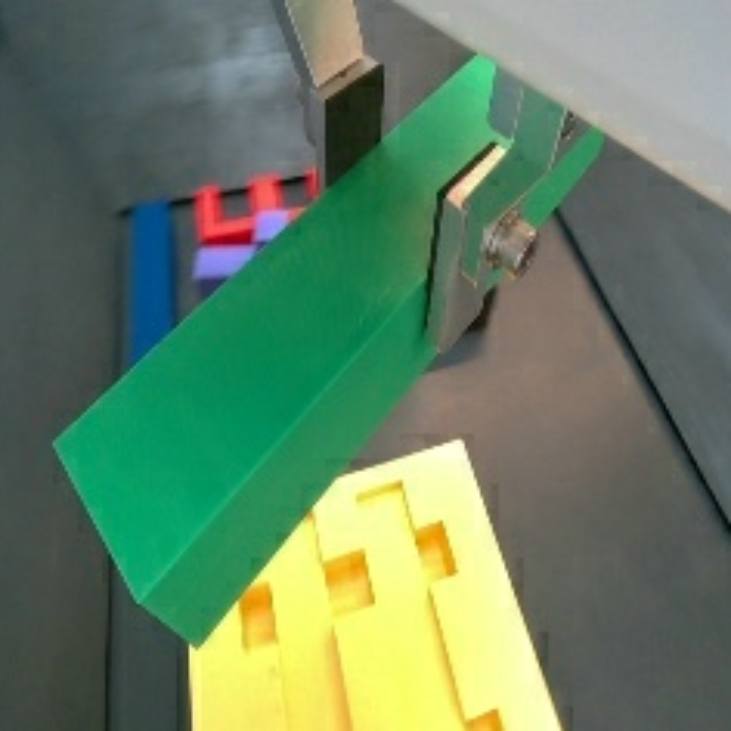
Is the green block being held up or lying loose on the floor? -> It is being held up between the gripper's metal fingers.
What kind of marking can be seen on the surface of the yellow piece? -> Recessed grooves and square notches
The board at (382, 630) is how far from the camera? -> 33.9 cm
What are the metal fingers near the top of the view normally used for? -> They are used for gripping and picking up objects.
